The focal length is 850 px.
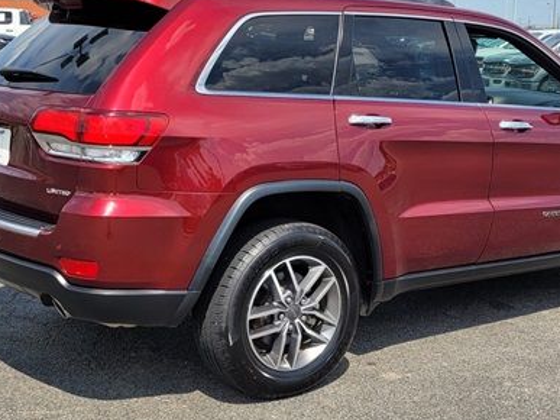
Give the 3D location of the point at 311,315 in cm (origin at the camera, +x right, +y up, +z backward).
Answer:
(15, -48, -393)

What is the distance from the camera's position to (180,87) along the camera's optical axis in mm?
3486

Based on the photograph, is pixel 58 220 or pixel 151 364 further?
pixel 151 364

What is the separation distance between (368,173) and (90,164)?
126 cm

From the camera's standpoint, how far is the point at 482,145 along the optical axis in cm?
433

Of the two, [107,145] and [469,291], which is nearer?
[107,145]

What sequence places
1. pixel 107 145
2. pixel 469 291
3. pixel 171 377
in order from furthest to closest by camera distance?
1. pixel 469 291
2. pixel 171 377
3. pixel 107 145

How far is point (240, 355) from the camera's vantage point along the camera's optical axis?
3.69m

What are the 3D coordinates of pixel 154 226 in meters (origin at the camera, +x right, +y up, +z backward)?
(-0.50, -0.06, -3.43)

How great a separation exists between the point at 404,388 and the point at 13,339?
205cm

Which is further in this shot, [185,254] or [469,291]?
[469,291]

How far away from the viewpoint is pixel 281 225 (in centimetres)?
379

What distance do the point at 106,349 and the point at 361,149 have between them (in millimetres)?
1684

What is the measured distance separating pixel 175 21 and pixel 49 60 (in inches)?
26.9

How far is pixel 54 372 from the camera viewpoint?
13.6 ft

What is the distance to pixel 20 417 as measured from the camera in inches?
144

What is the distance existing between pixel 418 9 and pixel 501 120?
73 centimetres

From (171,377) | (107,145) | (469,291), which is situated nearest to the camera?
(107,145)

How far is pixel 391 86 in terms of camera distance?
13.5 ft

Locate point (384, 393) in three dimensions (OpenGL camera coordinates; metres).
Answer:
(0.48, -0.85, -3.95)

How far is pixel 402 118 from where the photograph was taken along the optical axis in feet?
13.2

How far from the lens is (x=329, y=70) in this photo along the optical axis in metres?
3.94

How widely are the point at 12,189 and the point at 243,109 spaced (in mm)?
1061
